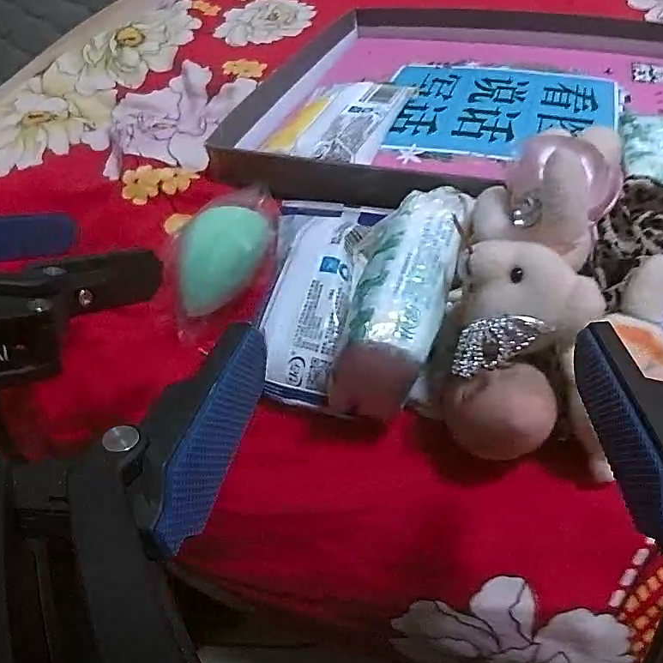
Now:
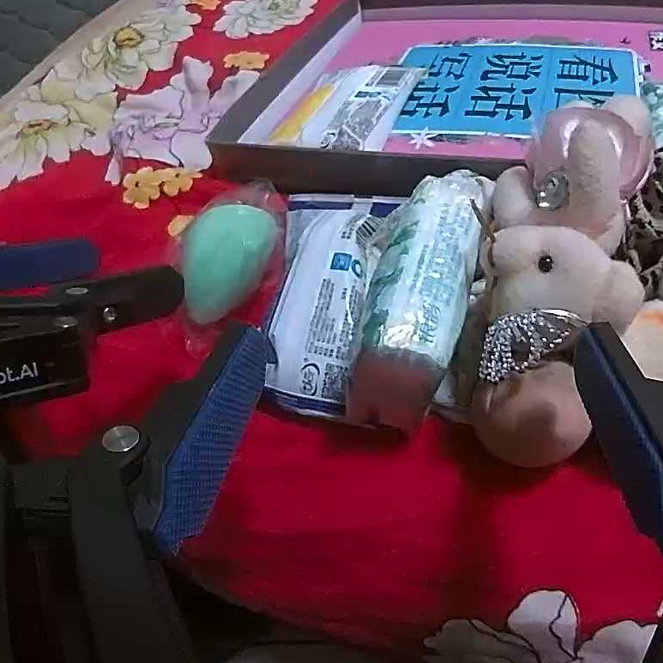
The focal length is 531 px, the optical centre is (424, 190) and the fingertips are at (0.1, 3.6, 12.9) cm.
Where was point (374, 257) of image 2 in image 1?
[360, 263]
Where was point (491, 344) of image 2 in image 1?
[464, 344]
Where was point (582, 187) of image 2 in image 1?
[554, 208]
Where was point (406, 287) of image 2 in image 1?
[391, 289]
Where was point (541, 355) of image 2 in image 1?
[509, 356]
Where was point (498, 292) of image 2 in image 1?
[473, 299]
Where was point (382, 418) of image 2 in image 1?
[361, 409]
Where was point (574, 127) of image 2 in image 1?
[550, 153]
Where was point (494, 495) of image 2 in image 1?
[461, 484]
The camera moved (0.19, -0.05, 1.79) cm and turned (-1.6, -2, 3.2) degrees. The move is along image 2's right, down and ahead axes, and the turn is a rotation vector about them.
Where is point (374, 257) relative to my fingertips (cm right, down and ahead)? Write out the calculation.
In image 1: (360, 263)
Lens distortion: small
With the camera's turn undone = (360, 263) rotated by (1.6, 2, -3.2) degrees = (383, 251)
Shift in x = 383 - 374 = 9 px, too small to triangulate
Estimated depth ≈ 21.7 cm
Right of the camera = (x - centre x) × depth / focal length = (374 - 424) × 21.7 / 531 = -2.0 cm
Down from the camera = (y - centre y) × depth / focal length = (257 - 190) × 21.7 / 531 = 2.7 cm
From the fingertips = (right, down, depth) - fingertips = (-2.0, 2.7, 21.7) - (0.1, 3.6, 12.9) = (-2.1, -0.9, 8.8) cm
Would the fingertips close on that exact spot? no
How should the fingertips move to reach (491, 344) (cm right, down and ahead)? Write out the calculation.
In image 1: (464, 344)
Lens distortion: small
With the camera's turn undone = (464, 344) rotated by (1.6, 2, -3.2) degrees = (490, 326)
Shift in y = 326 - 344 = -18 px
Pixels from centre = 326 - 190 = 136 px
Depth = (focal length × move down - pixels from centre × move ahead) / shift = (531 × (-0.05) - 136 × 1.79) / (-18) = (-26.55 - 243.44) / (-18) = -269.99 / (-18) = 15.0 cm
Right of the camera ≈ 2.0 cm
Down from the camera ≈ 4.5 cm
From the fingertips = (right, down, depth) - fingertips = (2.0, 4.5, 15.0) - (0.1, 3.6, 12.9) = (1.9, 0.9, 2.1) cm
Would the fingertips close on that exact spot? no
